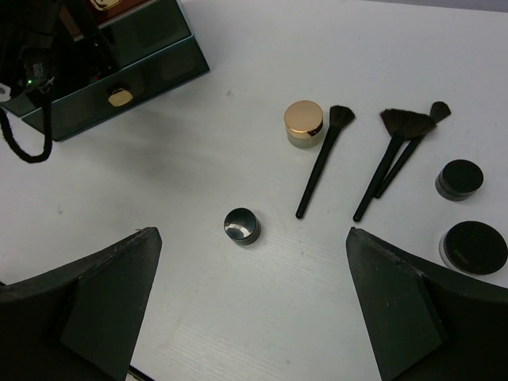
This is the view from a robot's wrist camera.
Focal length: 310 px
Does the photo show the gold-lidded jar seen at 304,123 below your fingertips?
no

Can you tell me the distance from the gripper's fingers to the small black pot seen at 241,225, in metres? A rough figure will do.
roughly 0.27 metres

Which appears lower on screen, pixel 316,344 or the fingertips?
pixel 316,344

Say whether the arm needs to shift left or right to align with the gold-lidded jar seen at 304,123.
right

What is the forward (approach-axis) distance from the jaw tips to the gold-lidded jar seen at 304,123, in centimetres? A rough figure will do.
roughly 28 centimetres

